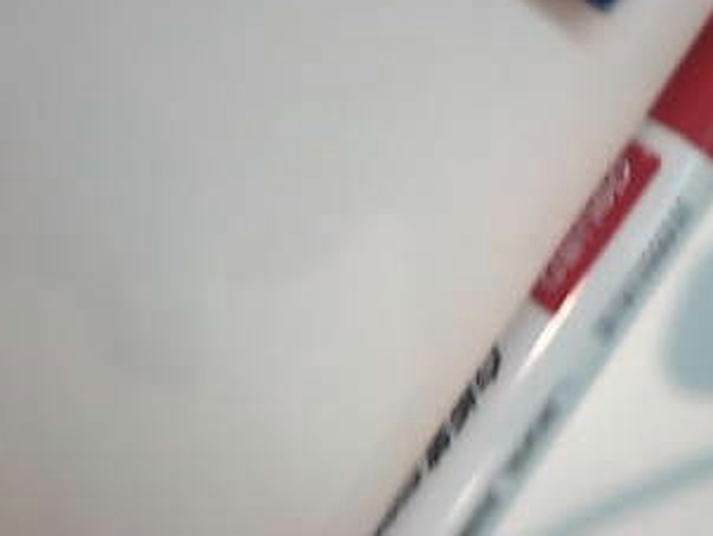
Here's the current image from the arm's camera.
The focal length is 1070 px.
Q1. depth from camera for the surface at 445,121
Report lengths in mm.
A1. 189 mm.

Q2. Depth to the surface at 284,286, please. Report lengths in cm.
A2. 19.7 cm.

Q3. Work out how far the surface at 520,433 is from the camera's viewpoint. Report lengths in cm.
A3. 16.6 cm.

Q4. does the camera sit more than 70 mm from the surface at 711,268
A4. Yep.

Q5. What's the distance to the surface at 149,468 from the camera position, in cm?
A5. 20.4 cm.

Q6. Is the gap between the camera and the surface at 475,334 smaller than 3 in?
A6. Nope.

